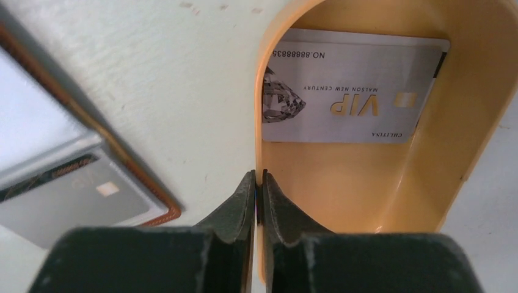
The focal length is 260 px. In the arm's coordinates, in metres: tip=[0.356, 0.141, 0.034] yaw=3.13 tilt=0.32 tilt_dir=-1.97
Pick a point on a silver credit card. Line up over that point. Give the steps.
Silver credit card: pixel (348, 91)
Spot straight below the gripper: (254, 153)
Offset right in the image ≈ 0.051 m
Offset up in the image ≈ 0.043 m
Image right, in the arm's axes = (cos(yaw), sin(yaw)) = (cos(3.13), sin(3.13)) = (-1.000, 0.012)
Image up, in the arm's axes = (-sin(yaw), cos(yaw)) = (-0.012, -1.000)
Move = offset right * image right + offset up * image up = 0.051 * (-1.000, 0.012) + 0.043 * (-0.012, -1.000) = (-0.052, -0.042) m
Target = tip + move = (0.356, 0.141) + (-0.052, -0.042) = (0.304, 0.099) m
Distance to move = sqrt((-0.052)^2 + (-0.042)^2) = 0.067 m
Lined up to begin with (within 0.02 m)? 0.067 >= 0.02, so no
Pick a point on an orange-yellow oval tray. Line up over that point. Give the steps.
Orange-yellow oval tray: pixel (391, 183)
Spot straight below the gripper: (254, 153)
Offset right in the image ≈ 0.094 m
Offset up in the image ≈ -0.026 m
Image right, in the arm's axes = (cos(yaw), sin(yaw)) = (cos(3.13), sin(3.13)) = (-1.000, 0.012)
Image up, in the arm's axes = (-sin(yaw), cos(yaw)) = (-0.012, -1.000)
Move = offset right * image right + offset up * image up = 0.094 * (-1.000, 0.012) + (-0.026) * (-0.012, -1.000) = (-0.094, 0.027) m
Target = tip + move = (0.356, 0.141) + (-0.094, 0.027) = (0.262, 0.168) m
Distance to move = sqrt((-0.094)^2 + 0.027^2) = 0.098 m
Lined up to begin with (within 0.02 m)? 0.098 >= 0.02, so no
